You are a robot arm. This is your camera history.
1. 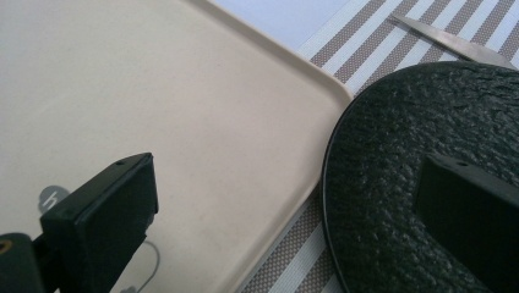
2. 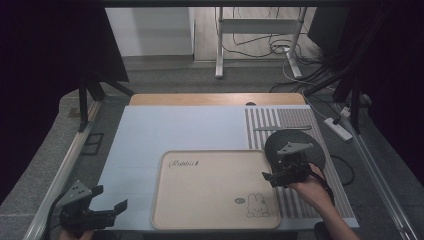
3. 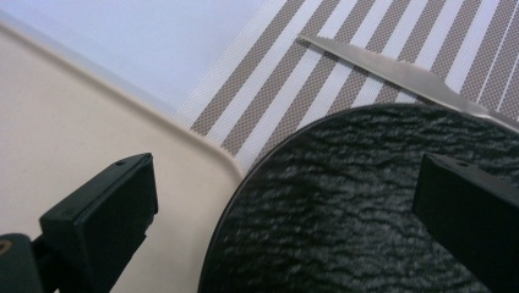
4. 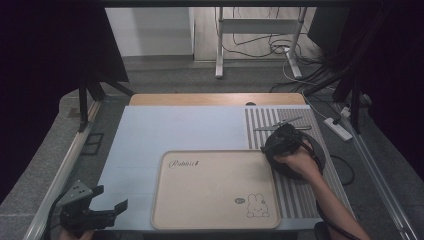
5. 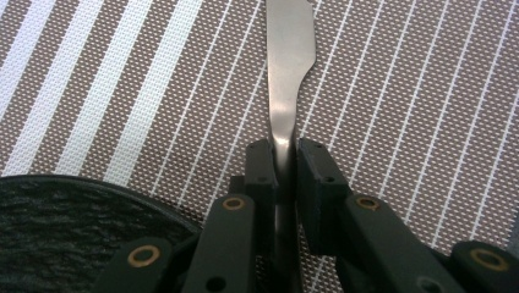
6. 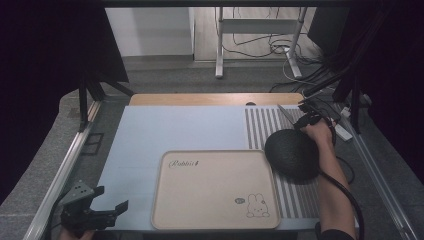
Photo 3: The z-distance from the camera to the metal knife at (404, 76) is 178mm.
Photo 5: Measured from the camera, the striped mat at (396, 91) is 114mm away.
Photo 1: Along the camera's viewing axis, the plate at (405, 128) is 175mm out.
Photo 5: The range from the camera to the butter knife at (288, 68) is 95mm.
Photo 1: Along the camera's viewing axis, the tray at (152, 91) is 202mm out.
